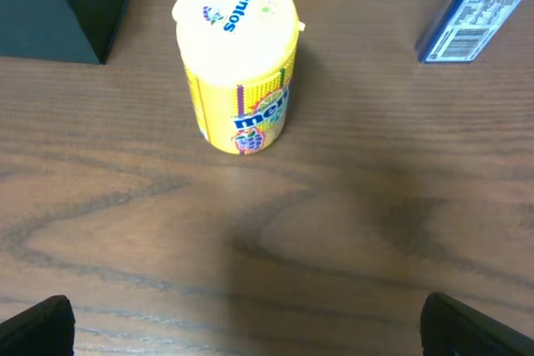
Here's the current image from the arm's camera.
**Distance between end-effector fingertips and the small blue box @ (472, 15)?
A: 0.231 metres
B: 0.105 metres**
A

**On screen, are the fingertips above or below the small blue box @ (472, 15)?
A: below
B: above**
A

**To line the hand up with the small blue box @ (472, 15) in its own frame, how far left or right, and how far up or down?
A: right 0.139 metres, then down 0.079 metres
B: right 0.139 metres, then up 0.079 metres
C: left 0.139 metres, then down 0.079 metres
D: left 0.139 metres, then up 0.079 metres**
B

